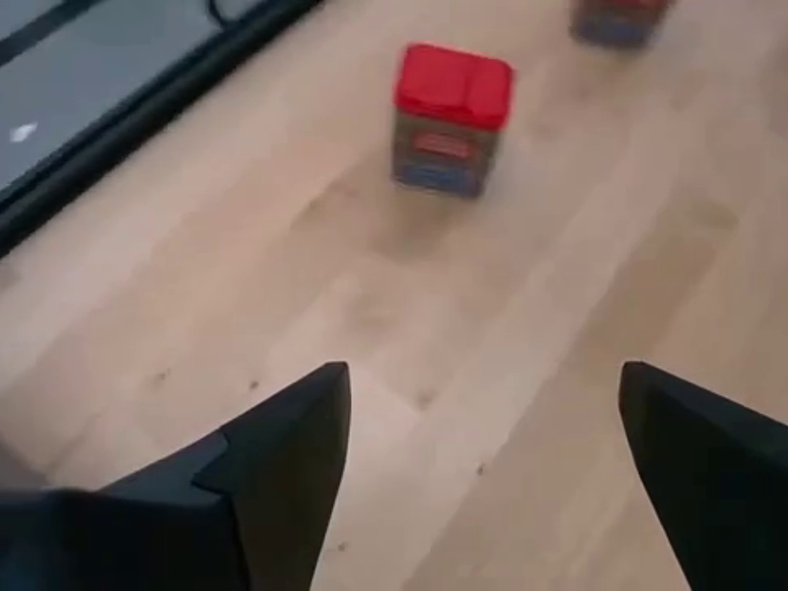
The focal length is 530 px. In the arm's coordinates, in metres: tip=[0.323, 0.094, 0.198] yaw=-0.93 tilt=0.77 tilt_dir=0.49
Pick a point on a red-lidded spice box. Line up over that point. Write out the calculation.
Red-lidded spice box: pixel (452, 120)
Going straight down, the gripper lands at: (404, 480)
Gap right in the image ≈ 0.016 m
Gap up in the image ≈ 0.178 m
Image right, in the arm's axes = (cos(yaw), sin(yaw)) = (cos(-0.93), sin(-0.93)) = (0.598, -0.802)
Image up, in the arm's axes = (-sin(yaw), cos(yaw)) = (0.802, 0.598)
Move = gap right · image right + gap up · image up = 0.016 · (0.598, -0.802) + 0.178 · (0.802, 0.598) = (0.152, 0.094) m
New position = tip + move = (0.323, 0.094) + (0.152, 0.094) = (0.475, 0.188) m
Length of the move = √(0.152² + 0.094²) = 0.179 m
Already lined up (within 0.02 m)? 0.179 ≥ 0.02, so no
